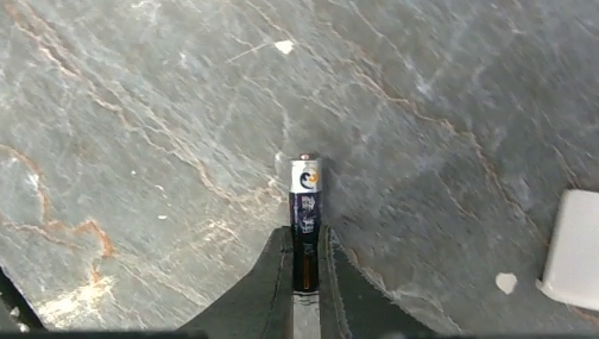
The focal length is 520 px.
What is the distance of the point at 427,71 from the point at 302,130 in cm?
3.9

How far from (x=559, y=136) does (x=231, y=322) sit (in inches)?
4.36

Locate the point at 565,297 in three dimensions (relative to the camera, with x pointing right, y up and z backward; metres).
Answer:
(0.080, -0.038, -0.150)

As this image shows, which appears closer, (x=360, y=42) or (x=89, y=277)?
(x=360, y=42)

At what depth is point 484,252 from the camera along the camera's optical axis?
0.15m

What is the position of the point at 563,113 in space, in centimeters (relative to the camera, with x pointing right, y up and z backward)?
(7.4, 1.6, -14.1)

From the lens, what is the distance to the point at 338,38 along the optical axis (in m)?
0.14

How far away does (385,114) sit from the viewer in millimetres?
148

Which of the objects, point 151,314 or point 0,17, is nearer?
point 0,17

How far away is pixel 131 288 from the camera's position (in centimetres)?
17.5

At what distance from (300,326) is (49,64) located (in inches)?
4.60

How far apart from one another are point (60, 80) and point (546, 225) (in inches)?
6.03

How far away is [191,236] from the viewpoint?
0.17 meters

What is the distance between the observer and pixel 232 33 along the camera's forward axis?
0.484 feet

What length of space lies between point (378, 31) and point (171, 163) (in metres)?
0.07

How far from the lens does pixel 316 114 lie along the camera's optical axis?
0.494 feet

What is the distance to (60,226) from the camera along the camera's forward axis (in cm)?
17.2

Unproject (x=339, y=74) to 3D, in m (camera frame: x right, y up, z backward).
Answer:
(0.011, 0.027, -0.147)

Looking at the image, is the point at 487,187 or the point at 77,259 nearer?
the point at 487,187

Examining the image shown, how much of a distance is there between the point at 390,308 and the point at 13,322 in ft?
0.51

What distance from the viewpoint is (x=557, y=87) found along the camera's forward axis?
0.459 ft
